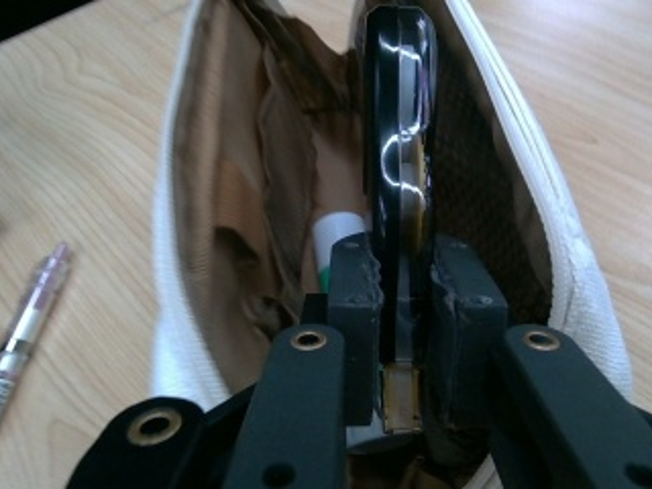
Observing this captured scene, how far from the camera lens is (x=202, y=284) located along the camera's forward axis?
0.321 feet

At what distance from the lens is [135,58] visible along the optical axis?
0.340 meters

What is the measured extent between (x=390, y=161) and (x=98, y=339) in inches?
7.02

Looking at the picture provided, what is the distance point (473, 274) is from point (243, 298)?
6.6cm

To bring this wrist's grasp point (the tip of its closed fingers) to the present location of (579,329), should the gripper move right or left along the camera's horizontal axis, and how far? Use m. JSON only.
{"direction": "right", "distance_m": 0.021}

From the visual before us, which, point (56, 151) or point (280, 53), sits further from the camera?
point (56, 151)

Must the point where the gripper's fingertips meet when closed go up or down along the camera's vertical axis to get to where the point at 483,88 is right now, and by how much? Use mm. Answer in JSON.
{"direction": "up", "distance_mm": 42}

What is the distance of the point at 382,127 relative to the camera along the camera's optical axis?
0.285ft

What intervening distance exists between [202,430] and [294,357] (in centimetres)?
1.6

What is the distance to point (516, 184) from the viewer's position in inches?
3.50

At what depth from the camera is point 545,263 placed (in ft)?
0.266

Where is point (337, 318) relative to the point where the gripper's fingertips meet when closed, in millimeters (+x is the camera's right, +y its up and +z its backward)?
(-16, -6, 36)

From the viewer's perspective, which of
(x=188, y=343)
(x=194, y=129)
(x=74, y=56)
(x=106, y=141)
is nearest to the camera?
(x=188, y=343)

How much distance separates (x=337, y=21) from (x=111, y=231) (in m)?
0.224

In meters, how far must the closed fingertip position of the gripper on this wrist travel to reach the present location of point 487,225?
0.027

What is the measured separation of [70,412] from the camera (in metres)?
0.191

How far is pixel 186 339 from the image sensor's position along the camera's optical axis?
84 millimetres

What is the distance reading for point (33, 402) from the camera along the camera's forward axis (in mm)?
196

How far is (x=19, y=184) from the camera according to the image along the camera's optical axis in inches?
10.89

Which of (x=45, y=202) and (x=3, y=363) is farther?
(x=45, y=202)

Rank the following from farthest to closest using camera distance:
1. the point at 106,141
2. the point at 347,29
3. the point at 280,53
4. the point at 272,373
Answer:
the point at 347,29
the point at 106,141
the point at 280,53
the point at 272,373

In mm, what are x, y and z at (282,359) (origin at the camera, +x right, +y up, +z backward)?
(-6, -17, -66)

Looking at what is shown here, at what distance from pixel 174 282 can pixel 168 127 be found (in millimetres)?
44

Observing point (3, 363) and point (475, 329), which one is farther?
point (3, 363)

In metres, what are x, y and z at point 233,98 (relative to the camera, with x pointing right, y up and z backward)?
(-0.032, 0.051, -0.157)

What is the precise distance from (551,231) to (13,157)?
32.3cm

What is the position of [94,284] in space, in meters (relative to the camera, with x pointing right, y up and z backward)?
(-0.113, -0.019, -0.226)
